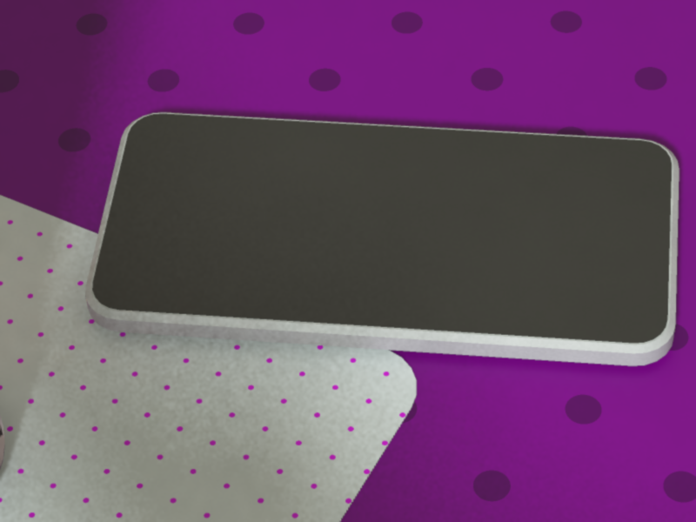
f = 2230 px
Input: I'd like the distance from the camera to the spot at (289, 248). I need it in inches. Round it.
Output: 22 inches.
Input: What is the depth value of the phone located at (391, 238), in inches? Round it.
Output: 22 inches.
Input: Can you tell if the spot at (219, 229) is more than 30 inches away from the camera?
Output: No.
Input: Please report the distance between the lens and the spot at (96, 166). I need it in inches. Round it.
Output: 24 inches.
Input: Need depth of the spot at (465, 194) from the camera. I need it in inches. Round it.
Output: 23 inches.
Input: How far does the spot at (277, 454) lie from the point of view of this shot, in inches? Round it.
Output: 21 inches.
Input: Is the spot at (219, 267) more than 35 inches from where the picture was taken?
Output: No.
